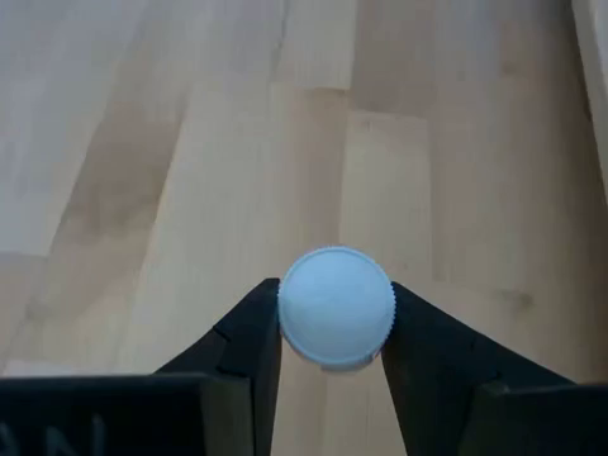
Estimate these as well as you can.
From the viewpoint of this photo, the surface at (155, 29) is 26.5 centimeters away.
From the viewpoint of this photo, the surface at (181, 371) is 6.0 centimeters away.
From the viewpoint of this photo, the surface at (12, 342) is 17.9 centimeters away.
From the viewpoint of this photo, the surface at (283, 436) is 16.7 centimeters away.
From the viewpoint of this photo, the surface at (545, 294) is 19.7 centimeters away.
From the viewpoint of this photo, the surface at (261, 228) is 20.7 centimeters away.
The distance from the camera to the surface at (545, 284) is 19.9 centimeters.
